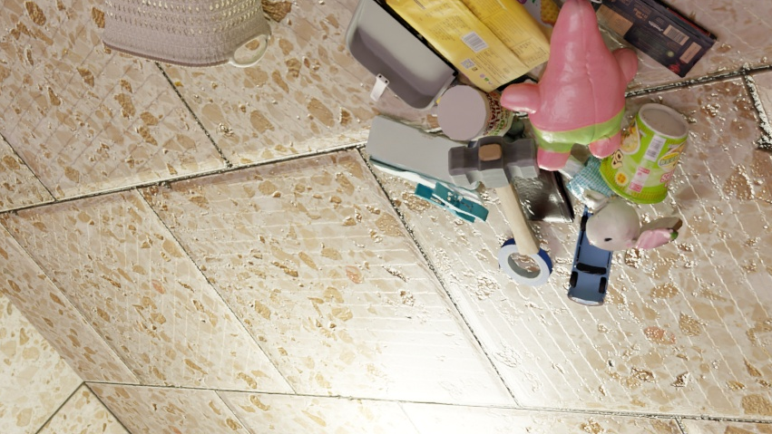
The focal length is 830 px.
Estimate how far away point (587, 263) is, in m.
1.21
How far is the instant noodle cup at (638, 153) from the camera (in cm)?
110.4
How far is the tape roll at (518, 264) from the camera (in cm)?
139.4
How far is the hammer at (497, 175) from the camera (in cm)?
122.2
